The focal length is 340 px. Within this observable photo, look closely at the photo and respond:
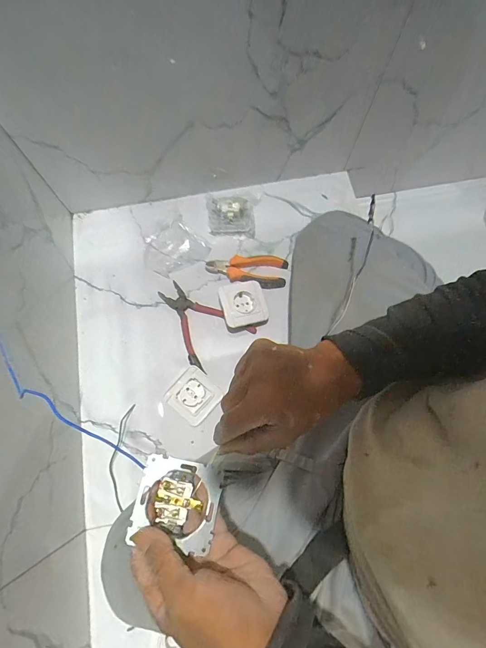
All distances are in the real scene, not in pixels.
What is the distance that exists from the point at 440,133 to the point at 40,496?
3.307 ft

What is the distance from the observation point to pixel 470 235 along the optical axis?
861 mm

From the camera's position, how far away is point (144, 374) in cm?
60.0

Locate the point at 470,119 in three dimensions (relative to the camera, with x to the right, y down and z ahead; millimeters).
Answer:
(465, -417, 685)

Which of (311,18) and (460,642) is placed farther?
(311,18)

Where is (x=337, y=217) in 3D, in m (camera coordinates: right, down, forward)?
(0.161, -0.181, 0.570)

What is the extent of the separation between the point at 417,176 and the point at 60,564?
1057 mm

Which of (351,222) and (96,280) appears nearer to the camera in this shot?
(351,222)

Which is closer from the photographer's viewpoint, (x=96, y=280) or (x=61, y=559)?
(x=61, y=559)

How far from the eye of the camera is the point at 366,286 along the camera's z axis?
46.4 centimetres

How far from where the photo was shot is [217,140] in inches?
24.16

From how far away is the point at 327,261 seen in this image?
0.528 meters

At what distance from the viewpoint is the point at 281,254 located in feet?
2.281

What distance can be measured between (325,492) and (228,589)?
188mm

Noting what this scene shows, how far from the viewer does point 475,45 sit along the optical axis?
0.474m

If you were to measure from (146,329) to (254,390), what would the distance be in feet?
1.301

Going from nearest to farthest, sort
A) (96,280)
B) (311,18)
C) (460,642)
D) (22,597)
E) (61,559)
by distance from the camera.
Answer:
(460,642) < (311,18) < (22,597) < (61,559) < (96,280)

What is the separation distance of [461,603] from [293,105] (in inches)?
25.68

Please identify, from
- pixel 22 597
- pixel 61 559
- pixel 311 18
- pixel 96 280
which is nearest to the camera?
pixel 311 18

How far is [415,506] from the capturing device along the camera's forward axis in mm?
273

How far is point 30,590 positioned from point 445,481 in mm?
563

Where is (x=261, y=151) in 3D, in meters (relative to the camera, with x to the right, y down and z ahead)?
(0.038, -0.358, 0.696)

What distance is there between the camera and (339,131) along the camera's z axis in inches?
26.95
